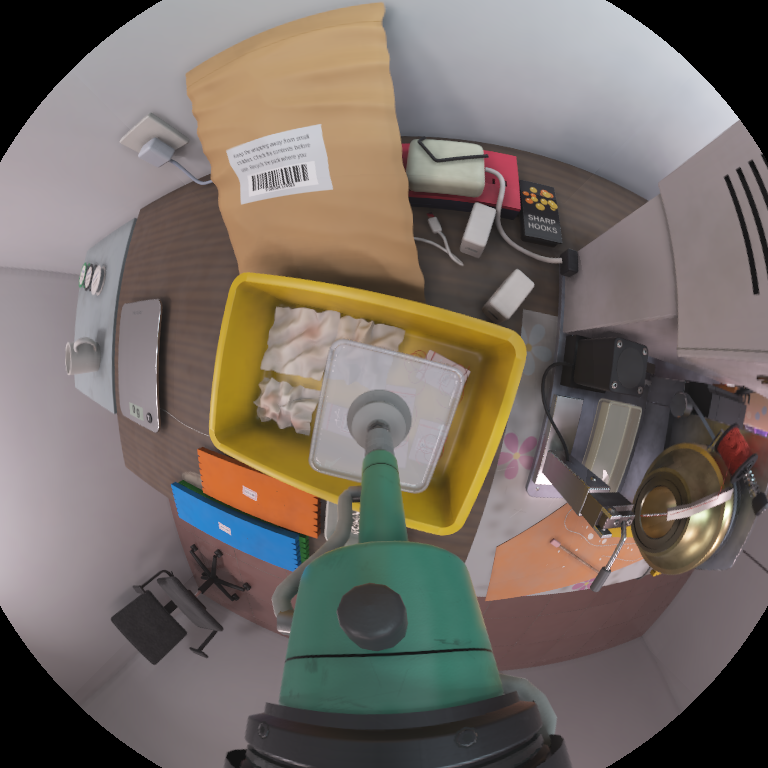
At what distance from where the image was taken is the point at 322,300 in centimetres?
22.3

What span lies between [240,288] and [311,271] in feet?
0.23

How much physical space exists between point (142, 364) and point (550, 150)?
0.67 metres

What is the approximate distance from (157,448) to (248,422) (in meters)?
0.28

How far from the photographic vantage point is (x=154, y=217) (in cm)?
31.1

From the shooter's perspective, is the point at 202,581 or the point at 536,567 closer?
the point at 536,567

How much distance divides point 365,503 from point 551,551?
0.32 m

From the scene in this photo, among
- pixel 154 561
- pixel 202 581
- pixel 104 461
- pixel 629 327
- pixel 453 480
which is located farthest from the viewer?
pixel 202 581

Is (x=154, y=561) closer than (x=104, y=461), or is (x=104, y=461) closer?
(x=104, y=461)

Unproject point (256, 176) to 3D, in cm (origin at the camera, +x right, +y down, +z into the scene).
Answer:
(-11.5, -18.7, 17.0)

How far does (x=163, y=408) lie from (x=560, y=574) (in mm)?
665

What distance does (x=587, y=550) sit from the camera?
0.796 feet

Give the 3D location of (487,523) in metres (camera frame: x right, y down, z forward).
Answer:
(0.120, 0.162, 0.265)

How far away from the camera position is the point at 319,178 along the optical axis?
168 millimetres

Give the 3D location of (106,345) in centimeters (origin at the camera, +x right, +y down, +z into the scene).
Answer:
(-66.1, -9.2, 38.5)

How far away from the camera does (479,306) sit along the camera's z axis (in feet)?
0.80

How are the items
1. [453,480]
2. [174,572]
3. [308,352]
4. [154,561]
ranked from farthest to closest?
[174,572] → [154,561] → [308,352] → [453,480]

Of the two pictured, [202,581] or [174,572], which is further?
[202,581]

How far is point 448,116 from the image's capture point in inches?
7.33

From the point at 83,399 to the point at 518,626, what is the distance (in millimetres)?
2899

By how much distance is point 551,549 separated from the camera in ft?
0.83

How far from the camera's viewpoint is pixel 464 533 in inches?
10.67

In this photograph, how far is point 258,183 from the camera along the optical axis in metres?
0.17
